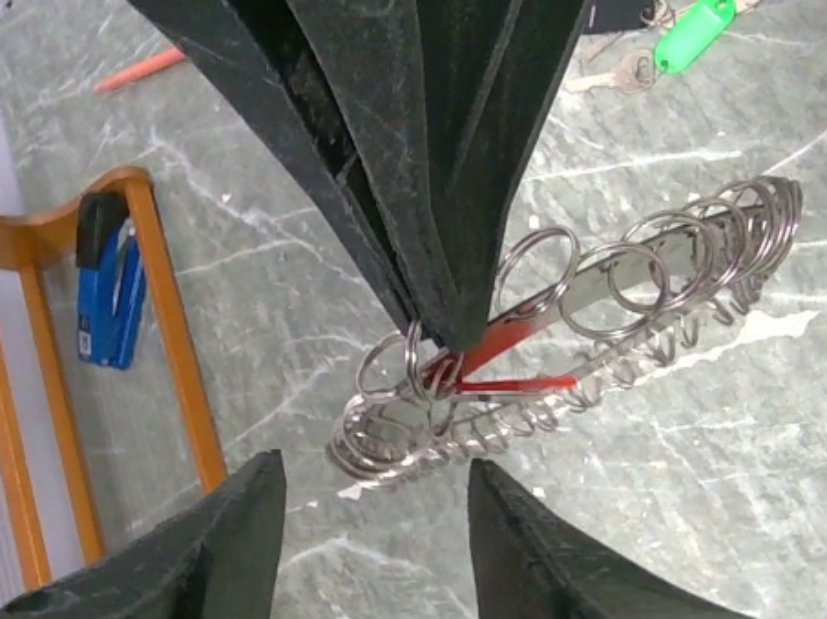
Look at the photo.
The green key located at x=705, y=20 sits 37.7 centimeters from the gripper's fingertips.
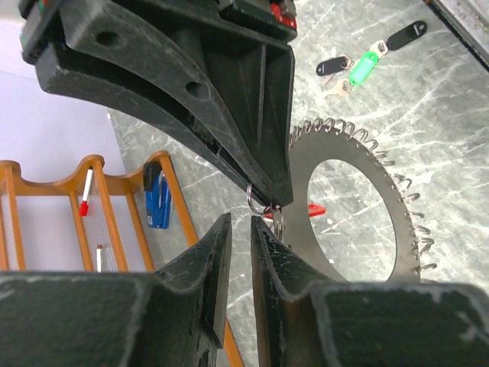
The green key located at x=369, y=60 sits 37.2 centimeters from the gripper's fingertips.
